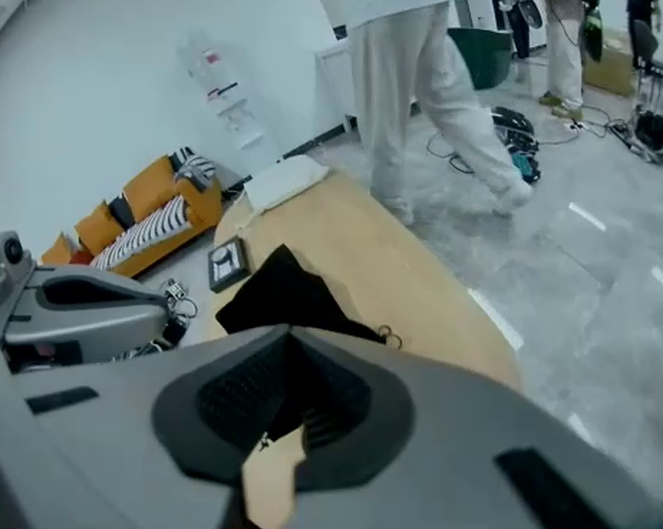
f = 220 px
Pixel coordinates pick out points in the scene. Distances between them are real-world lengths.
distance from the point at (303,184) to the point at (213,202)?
1012 millimetres
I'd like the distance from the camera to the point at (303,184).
643 millimetres
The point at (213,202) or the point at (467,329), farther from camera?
the point at (213,202)
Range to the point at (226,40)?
912 millimetres
